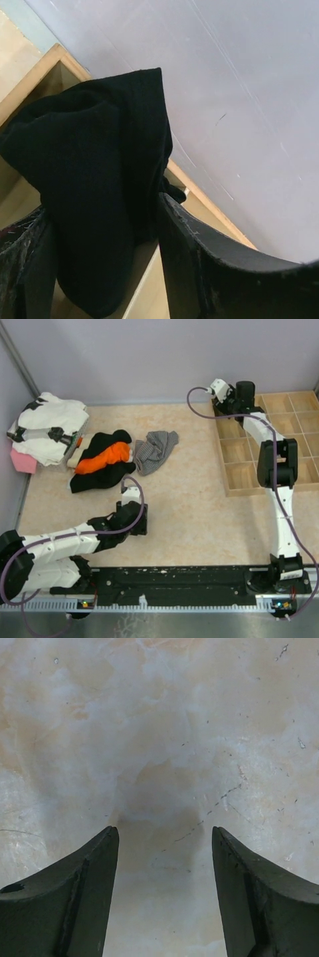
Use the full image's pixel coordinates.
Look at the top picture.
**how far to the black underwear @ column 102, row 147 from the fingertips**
approx. 4 cm

